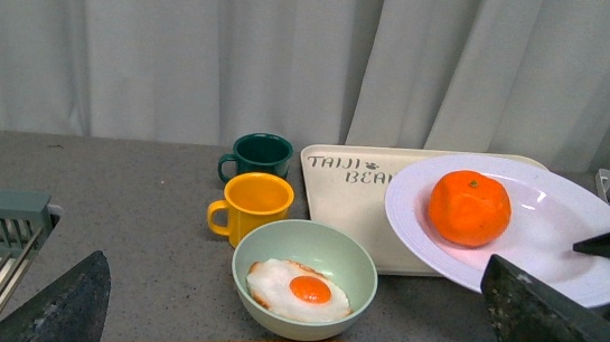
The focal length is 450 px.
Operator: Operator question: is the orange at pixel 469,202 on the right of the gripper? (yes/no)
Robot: Yes.
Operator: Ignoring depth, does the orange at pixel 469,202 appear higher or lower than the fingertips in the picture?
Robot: Higher.
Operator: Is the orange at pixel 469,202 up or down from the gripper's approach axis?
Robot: Down.
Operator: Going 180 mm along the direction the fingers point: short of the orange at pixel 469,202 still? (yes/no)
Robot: Yes.
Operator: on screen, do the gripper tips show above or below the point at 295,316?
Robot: Above.
